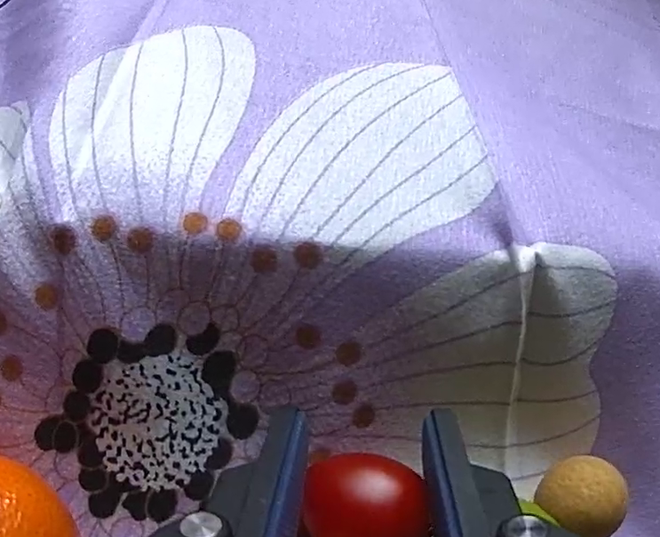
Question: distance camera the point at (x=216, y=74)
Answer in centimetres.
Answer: 15.5 centimetres.

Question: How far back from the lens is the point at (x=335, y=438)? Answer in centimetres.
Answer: 12.4 centimetres.

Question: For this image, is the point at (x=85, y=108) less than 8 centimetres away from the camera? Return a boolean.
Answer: False

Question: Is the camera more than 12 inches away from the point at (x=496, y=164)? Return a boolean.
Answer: False

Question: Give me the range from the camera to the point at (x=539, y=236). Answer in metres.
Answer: 0.133 metres.

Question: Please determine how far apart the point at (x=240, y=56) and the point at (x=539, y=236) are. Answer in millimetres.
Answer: 107 millimetres.

